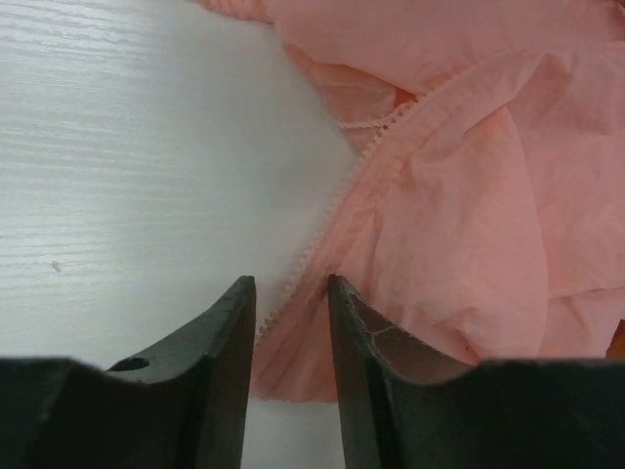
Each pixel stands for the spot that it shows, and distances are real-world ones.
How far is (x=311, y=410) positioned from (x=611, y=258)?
0.409 feet

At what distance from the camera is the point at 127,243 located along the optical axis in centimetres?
14.8

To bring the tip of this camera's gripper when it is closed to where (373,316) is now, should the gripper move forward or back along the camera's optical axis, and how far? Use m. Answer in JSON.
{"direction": "back", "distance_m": 0.045}

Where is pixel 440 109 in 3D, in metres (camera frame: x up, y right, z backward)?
(0.041, 0.043, -0.142)

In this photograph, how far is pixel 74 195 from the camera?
0.461 feet

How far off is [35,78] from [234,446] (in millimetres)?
128

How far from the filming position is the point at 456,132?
0.138m

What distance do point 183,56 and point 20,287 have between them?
0.319 feet

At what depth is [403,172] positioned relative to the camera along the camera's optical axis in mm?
144

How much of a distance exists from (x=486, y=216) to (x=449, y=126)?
0.032m

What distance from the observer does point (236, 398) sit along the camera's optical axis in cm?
8.8

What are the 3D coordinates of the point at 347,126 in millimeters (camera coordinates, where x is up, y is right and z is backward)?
(42, 13, -164)

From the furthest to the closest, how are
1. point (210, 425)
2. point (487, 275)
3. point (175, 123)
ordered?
1. point (175, 123)
2. point (487, 275)
3. point (210, 425)

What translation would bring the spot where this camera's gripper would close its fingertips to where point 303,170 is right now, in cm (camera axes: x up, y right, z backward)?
(4.2, 0.4, -1.7)

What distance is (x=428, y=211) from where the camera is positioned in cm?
13.5

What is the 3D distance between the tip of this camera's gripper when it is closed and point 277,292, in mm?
21

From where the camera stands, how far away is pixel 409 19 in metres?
0.139

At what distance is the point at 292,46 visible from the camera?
13.7 cm

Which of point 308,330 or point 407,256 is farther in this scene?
point 308,330

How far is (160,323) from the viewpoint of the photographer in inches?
6.10

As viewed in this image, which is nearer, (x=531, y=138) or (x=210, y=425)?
(x=210, y=425)

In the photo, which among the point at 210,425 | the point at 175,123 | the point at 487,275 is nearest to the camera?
the point at 210,425

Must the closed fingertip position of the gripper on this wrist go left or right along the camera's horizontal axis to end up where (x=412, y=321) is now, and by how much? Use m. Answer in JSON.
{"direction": "right", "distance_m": 0.038}

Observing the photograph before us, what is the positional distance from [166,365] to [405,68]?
119 millimetres

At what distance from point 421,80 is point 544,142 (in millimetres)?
46

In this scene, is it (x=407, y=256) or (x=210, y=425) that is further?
(x=407, y=256)

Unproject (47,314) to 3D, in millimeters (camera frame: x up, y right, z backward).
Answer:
(-28, -92, -142)
